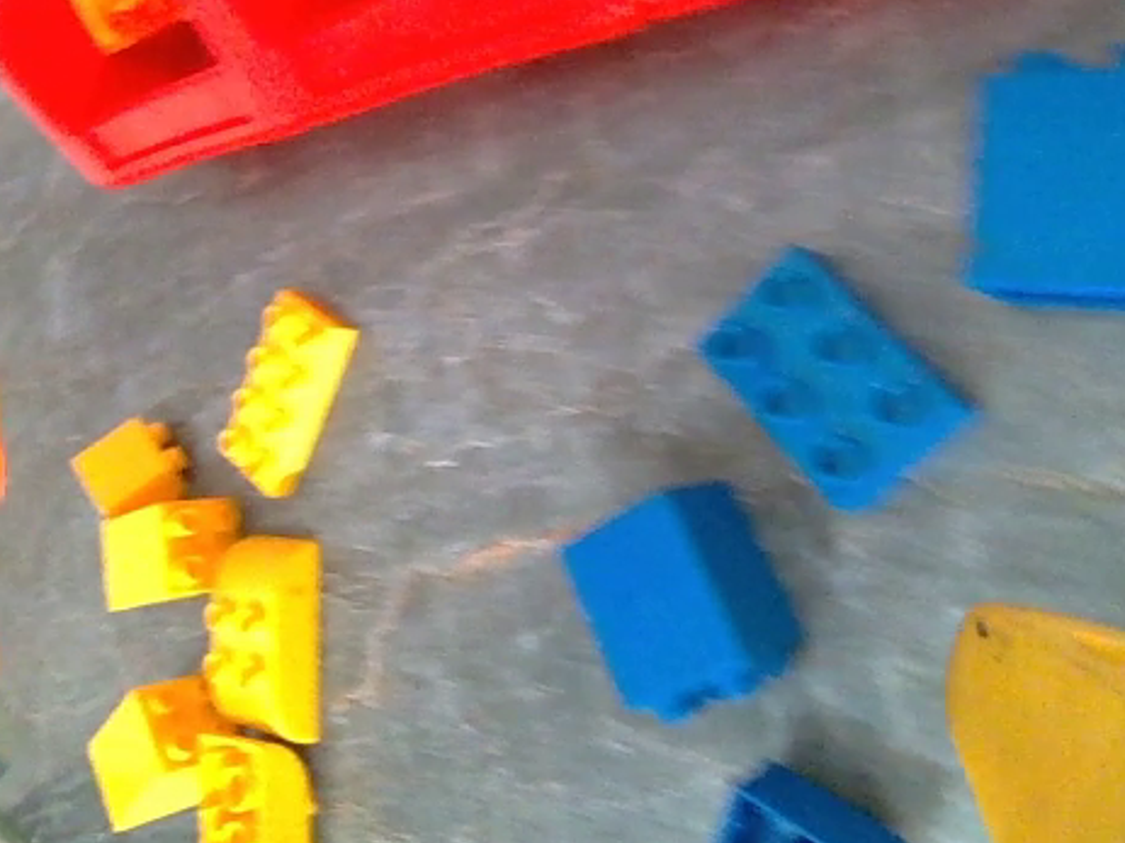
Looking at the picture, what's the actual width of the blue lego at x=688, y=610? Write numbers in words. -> four centimetres
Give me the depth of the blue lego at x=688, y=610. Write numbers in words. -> twenty centimetres
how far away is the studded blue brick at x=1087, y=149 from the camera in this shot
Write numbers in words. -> sixteen centimetres
